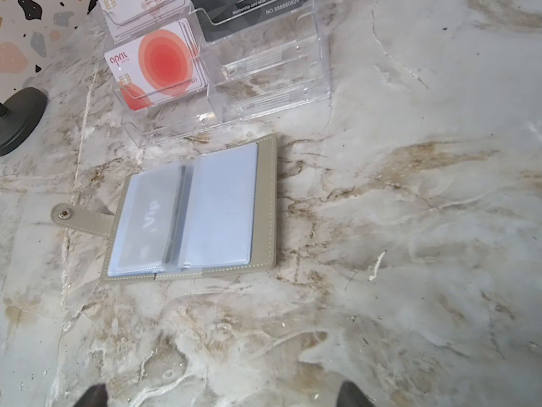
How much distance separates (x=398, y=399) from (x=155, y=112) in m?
0.32

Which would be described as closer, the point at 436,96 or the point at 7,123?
the point at 436,96

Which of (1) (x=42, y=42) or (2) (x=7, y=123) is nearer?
(2) (x=7, y=123)

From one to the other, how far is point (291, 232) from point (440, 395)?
0.12 meters

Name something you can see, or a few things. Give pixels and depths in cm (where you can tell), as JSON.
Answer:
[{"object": "clear plastic tray", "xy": [270, 75]}, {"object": "red-circle cards", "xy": [161, 65], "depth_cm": 31.1}]

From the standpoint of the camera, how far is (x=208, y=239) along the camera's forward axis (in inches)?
10.03

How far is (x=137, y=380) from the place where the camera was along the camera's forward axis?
0.23m

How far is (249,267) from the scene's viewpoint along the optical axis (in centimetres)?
23.6

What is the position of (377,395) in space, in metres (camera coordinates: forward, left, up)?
(0.188, -0.052, -0.091)

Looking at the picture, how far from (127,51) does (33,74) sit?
0.43 metres

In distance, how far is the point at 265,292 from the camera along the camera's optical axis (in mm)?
233

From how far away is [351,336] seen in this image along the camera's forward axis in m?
0.20

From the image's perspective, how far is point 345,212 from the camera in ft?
0.79

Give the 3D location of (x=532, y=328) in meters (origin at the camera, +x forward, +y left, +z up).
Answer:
(0.182, -0.119, -0.054)

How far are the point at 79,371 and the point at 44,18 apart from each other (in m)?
0.60

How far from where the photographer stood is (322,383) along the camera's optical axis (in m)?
0.20

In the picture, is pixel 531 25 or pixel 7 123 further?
pixel 7 123

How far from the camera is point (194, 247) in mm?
256
